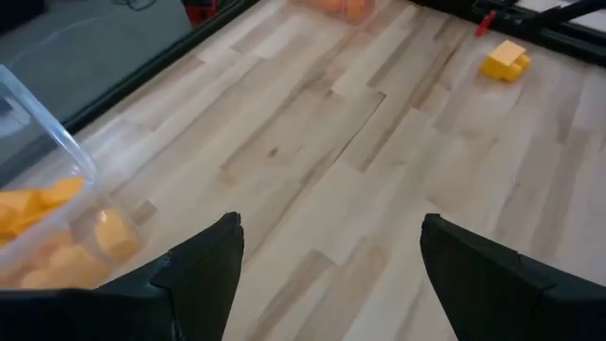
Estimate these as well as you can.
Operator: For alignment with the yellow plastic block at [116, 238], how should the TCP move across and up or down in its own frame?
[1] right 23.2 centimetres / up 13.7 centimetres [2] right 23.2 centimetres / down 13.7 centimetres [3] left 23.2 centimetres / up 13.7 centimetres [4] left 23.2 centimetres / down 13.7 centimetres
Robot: 4
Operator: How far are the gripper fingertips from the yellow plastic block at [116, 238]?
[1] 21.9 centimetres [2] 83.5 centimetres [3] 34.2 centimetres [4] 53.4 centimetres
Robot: 3
